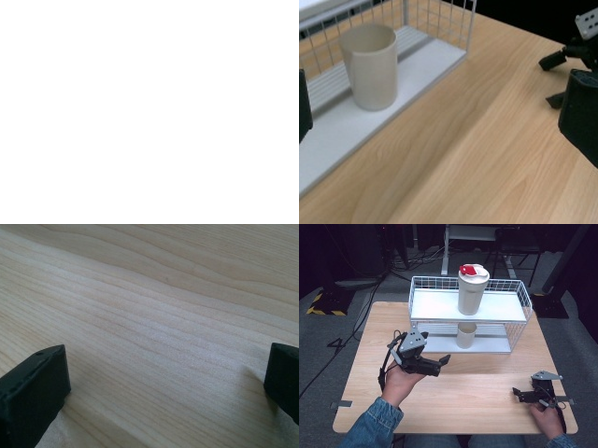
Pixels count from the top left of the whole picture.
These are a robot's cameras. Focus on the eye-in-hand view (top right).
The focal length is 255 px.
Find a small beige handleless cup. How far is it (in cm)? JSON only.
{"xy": [370, 65], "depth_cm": 30.2}
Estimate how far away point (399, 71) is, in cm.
42.8
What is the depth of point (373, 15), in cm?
59.8
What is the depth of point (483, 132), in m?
0.35
